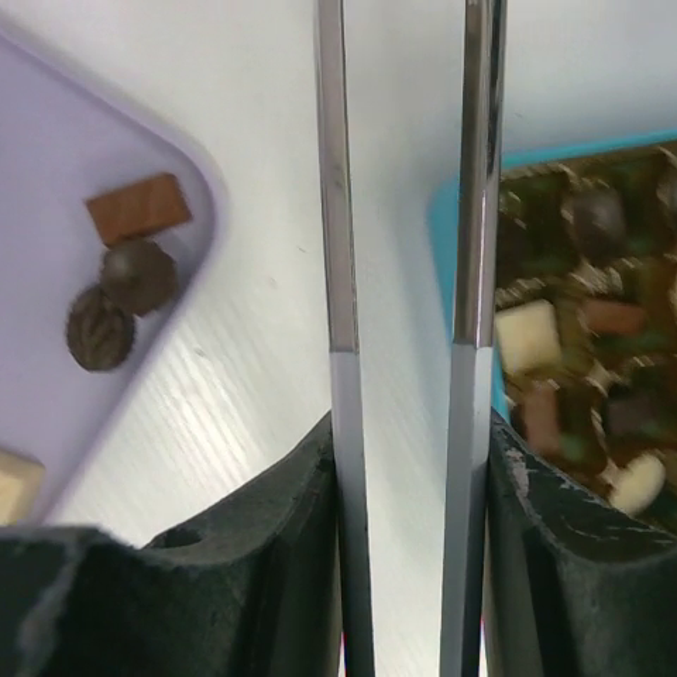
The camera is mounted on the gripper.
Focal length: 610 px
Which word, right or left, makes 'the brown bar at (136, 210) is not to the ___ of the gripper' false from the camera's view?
left

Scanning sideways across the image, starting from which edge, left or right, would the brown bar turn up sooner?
left

